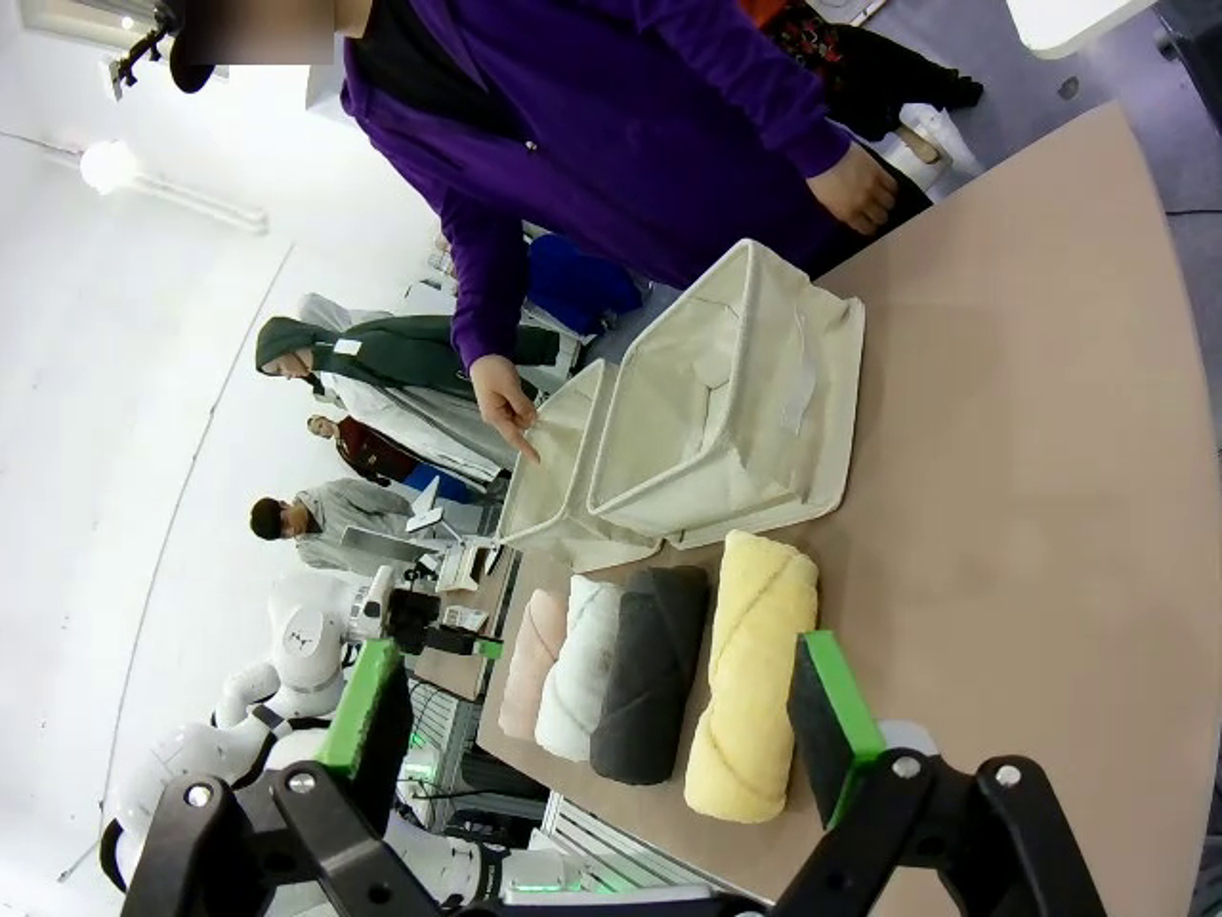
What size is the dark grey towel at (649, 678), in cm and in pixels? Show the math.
Physical size: about 21.2 cm
Edges: (627, 781), (673, 568)
Size in the image = sqrt((673 - 627)^2 + (781 - 568)^2) = 218 px
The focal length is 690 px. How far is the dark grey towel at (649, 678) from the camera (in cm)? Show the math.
Distance from the camera = focal length * physical size / size in the image = 690 * 21.2 / 218 = 67.1 cm
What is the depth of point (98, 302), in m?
4.498
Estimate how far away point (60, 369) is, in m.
4.282
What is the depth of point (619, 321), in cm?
380.9
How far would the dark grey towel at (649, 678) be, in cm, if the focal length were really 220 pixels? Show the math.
Distance from the camera = focal length * physical size / size in the image = 220 * 21.2 / 218 = 21.4 cm
